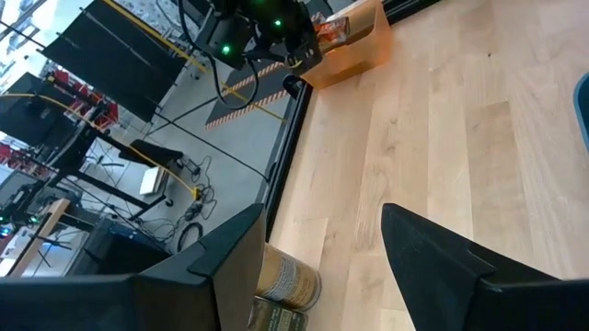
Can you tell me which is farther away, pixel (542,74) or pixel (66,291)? Pixel (542,74)
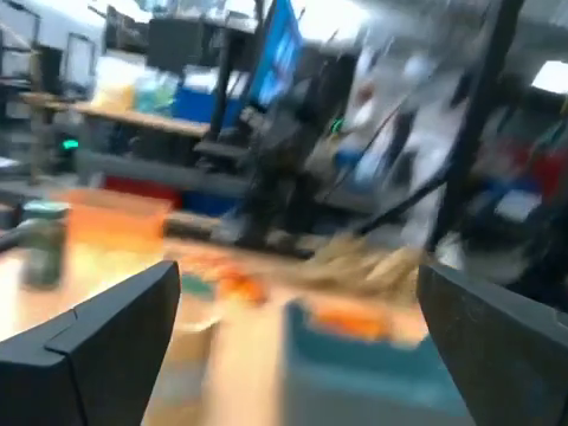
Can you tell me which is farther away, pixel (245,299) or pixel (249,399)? Pixel (245,299)
